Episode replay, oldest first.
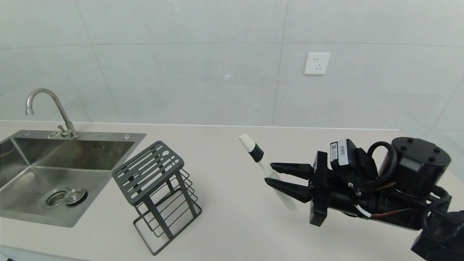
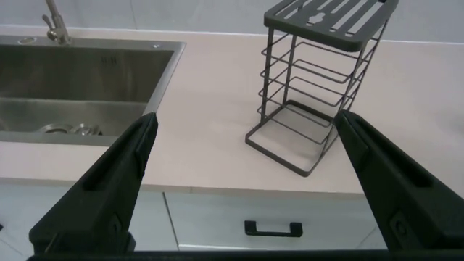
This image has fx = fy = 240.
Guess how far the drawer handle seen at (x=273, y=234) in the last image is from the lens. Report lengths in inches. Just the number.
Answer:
14.9
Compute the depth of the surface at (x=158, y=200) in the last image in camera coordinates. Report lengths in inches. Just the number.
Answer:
12.4
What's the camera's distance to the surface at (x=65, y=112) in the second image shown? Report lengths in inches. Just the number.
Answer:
24.6
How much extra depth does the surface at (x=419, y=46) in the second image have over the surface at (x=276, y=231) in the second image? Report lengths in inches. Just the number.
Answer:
9.2
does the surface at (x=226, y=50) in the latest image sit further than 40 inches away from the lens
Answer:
No.
